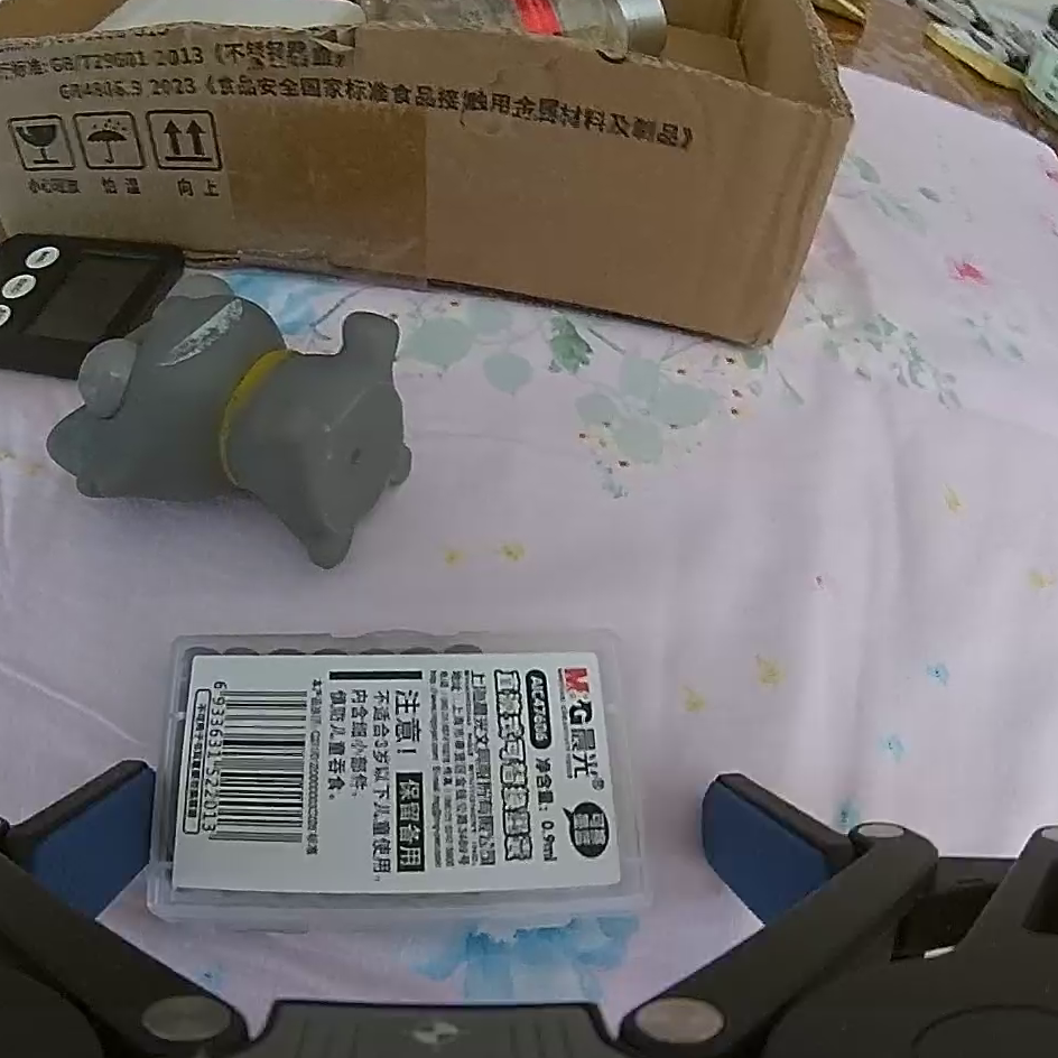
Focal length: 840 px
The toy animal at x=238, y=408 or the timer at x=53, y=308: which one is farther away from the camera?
The timer.
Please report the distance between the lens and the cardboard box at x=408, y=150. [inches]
7.2in.
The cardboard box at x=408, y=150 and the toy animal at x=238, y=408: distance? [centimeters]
8.2cm.
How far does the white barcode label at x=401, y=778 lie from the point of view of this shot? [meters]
0.143m.
